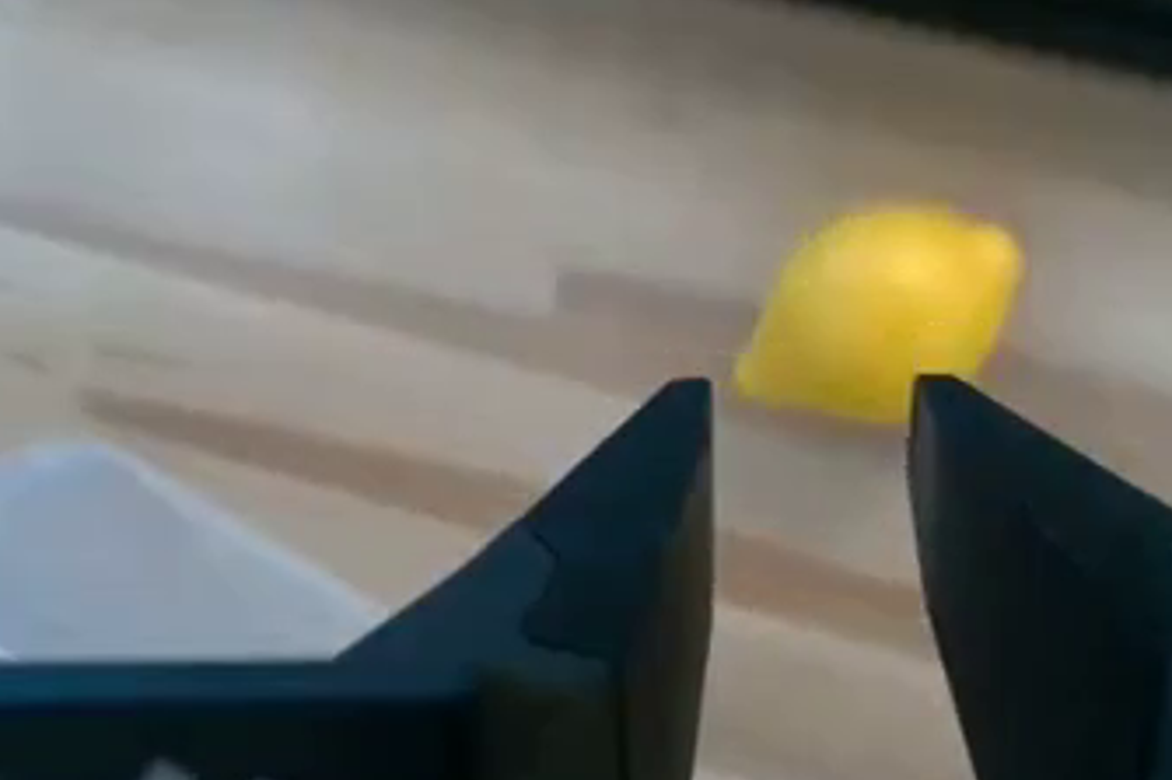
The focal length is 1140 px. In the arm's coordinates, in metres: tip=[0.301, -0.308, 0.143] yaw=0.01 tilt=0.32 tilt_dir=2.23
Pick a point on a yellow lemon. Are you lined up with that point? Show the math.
Yellow lemon: pixel (893, 292)
Where the gripper would land: (890, 259)
Offset right in the picture ≈ 0.001 m
Offset up in the picture ≈ -0.007 m
Picture right, in the arm's axes = (cos(yaw), sin(yaw)) = (cos(0.01), sin(0.01)) = (1.000, 0.010)
Picture up, in the arm's axes = (-sin(yaw), cos(yaw)) = (-0.010, 1.000)
Move = offset right × picture right + offset up × picture up = 0.001 × (1.000, 0.010) + (-0.007) × (-0.010, 1.000) = (0.001, -0.007) m
New position = tip + move = (0.301, -0.308) + (0.001, -0.007) = (0.302, -0.315) m
Length of the move = √(0.001² + (-0.007)²) = 0.007 m
Lined up (within 0.02 m)? 0.007 < 0.02, so yes
